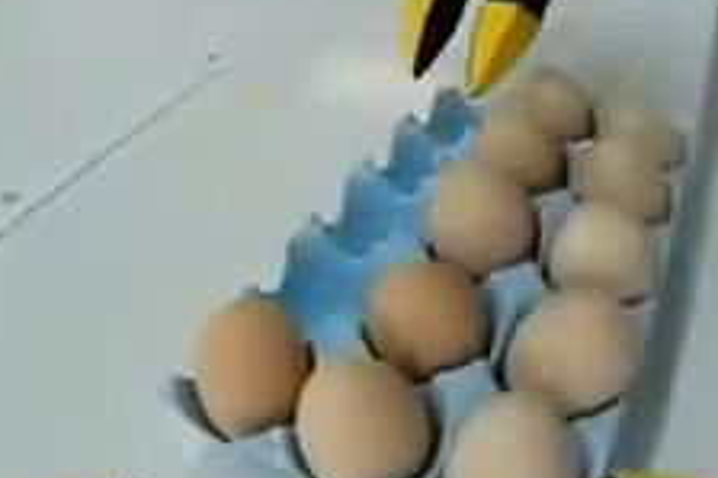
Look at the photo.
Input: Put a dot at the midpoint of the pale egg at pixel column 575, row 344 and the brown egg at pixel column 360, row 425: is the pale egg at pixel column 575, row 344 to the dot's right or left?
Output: right
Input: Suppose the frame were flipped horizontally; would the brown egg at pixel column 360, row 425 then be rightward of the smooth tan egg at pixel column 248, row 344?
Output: no
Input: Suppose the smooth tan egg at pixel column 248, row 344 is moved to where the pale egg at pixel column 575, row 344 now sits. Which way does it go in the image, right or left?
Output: right
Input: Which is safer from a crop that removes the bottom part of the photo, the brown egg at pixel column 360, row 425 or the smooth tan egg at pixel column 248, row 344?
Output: the smooth tan egg
